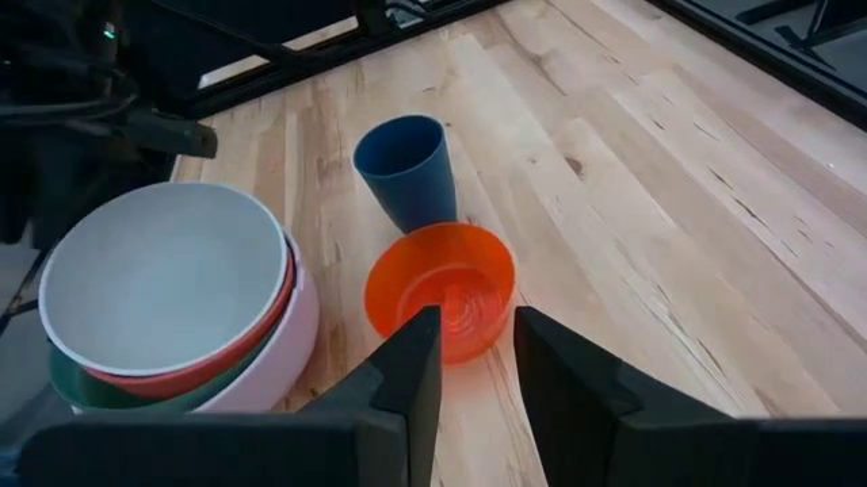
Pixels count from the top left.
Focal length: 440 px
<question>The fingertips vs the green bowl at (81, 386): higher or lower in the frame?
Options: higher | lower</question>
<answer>higher</answer>
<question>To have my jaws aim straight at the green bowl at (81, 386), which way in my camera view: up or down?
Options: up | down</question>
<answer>down</answer>
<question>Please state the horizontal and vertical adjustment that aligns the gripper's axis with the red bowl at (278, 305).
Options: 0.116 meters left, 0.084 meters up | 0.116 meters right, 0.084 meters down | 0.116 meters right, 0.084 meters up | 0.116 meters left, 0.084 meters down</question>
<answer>0.116 meters left, 0.084 meters down</answer>
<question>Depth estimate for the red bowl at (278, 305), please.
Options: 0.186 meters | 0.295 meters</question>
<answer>0.295 meters</answer>
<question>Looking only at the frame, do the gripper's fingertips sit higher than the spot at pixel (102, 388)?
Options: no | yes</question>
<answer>yes</answer>
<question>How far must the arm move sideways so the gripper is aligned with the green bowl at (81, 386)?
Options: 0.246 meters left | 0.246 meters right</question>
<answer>0.246 meters left</answer>
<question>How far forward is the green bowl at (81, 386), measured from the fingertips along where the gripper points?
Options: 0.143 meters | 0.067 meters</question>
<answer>0.143 meters</answer>
